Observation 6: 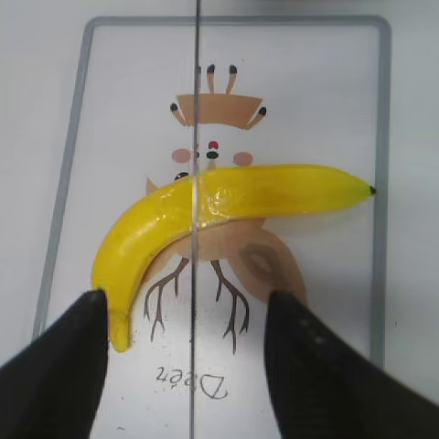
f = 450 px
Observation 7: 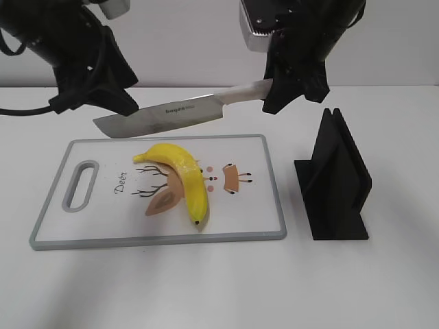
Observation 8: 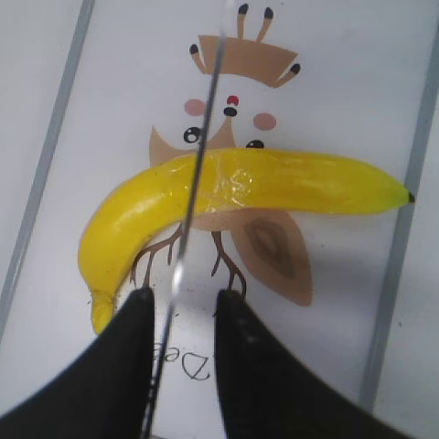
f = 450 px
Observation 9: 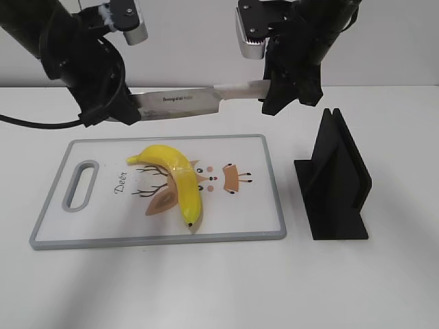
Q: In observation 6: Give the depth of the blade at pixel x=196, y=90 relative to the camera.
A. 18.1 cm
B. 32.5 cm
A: B. 32.5 cm
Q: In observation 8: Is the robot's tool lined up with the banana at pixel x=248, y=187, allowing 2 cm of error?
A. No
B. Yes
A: A. No
